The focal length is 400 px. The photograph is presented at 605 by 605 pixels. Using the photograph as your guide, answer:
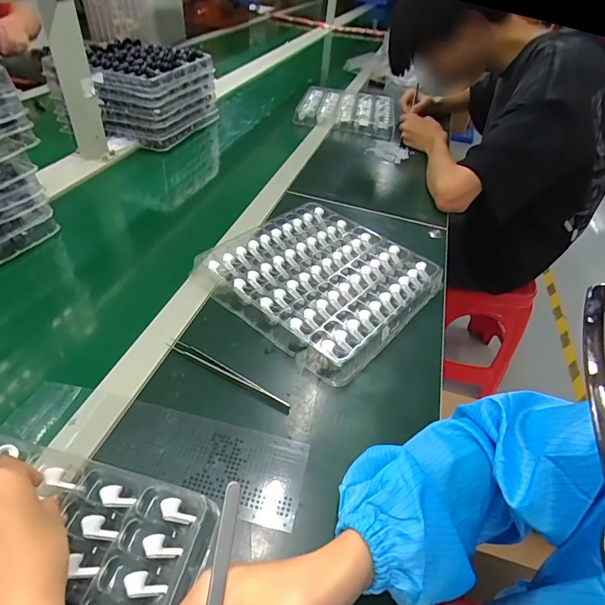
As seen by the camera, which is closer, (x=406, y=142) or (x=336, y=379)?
(x=336, y=379)

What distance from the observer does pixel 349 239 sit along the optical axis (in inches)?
24.34

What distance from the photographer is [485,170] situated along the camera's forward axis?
2.490 feet

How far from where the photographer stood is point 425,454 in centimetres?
32.6

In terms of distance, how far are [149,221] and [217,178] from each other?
0.191 meters

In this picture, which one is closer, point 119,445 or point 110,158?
point 119,445

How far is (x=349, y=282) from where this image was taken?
0.529 meters

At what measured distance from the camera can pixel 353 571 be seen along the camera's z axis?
24.7 centimetres

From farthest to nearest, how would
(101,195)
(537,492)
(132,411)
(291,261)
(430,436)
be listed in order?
(101,195) > (291,261) > (132,411) > (430,436) > (537,492)

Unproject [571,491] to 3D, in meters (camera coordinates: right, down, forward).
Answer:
(0.183, 0.128, 0.273)

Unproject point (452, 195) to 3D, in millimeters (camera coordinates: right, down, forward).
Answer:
(272, -194, 729)

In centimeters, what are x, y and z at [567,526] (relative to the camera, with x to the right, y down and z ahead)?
(18.6, 15.8, 28.3)

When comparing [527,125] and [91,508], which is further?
[527,125]

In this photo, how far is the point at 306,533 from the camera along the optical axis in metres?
0.325

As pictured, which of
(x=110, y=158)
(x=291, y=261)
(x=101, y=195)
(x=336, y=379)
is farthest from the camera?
(x=101, y=195)

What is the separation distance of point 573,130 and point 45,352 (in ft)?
3.388

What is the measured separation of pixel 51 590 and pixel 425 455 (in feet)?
0.846

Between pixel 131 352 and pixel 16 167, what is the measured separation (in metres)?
0.325

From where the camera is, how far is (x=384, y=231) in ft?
2.174

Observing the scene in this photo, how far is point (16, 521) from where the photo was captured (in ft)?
0.726

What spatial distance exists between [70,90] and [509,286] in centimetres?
107.9

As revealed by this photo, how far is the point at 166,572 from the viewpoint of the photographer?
290mm

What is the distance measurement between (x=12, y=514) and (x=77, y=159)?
29.14 inches
